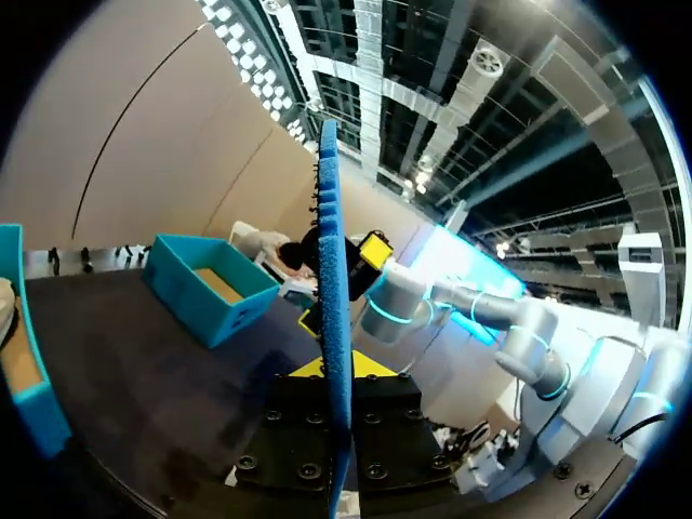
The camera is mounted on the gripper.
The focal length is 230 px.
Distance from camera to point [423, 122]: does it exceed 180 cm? yes
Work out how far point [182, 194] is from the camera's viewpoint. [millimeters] 1630 mm
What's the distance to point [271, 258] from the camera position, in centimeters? 177.0 cm
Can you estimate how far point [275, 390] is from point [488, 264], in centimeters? 209.9 cm
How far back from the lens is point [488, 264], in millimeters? 1728 mm
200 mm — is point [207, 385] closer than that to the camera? no
